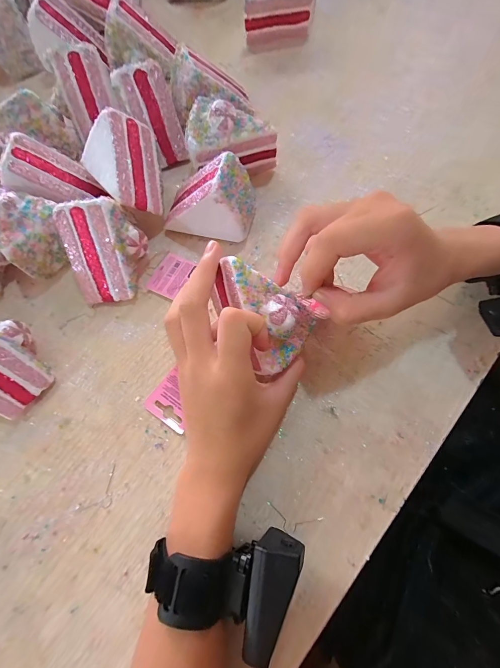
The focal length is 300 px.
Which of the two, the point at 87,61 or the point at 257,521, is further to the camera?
the point at 87,61

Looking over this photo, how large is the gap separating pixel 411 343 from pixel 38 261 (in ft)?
1.17

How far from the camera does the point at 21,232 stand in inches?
10.70

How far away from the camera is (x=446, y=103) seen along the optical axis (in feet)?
1.19

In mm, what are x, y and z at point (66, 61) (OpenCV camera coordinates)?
(-192, -283, 338)

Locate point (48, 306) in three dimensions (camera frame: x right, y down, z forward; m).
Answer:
(-0.198, -0.026, 0.306)

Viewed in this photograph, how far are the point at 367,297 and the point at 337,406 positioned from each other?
105mm

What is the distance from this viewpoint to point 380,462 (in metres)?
0.24

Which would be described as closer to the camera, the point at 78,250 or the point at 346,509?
the point at 346,509

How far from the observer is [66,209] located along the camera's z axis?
266mm

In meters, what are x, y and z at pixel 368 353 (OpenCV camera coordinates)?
(0.108, 0.019, 0.272)

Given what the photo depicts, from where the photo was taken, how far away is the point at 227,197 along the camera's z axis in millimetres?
270

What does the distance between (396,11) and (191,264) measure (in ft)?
1.54

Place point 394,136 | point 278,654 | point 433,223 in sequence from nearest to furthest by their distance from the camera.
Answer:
1. point 278,654
2. point 433,223
3. point 394,136

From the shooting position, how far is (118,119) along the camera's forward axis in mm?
288

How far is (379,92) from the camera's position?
0.38m

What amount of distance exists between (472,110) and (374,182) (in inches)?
6.18

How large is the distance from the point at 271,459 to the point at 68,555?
0.568 ft

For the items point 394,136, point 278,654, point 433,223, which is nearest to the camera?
point 278,654

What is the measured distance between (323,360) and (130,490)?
0.645 ft

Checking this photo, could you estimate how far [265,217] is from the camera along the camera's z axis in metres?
0.33

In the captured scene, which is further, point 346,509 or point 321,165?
point 321,165

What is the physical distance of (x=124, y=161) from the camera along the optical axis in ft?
0.94
